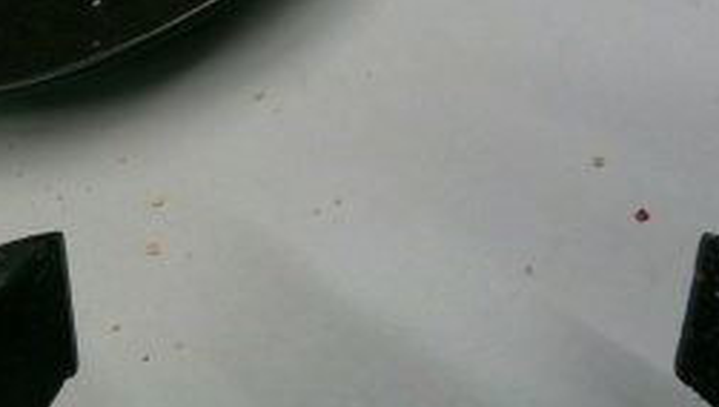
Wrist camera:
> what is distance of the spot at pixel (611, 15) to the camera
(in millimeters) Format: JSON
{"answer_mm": 164}
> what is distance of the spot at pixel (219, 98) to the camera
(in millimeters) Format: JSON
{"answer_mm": 167}
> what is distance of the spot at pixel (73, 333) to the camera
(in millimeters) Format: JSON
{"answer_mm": 86}
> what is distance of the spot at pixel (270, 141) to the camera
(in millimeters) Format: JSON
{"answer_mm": 156}
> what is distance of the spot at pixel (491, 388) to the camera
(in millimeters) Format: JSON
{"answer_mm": 117}
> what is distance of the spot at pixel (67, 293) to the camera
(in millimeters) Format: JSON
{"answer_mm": 86}
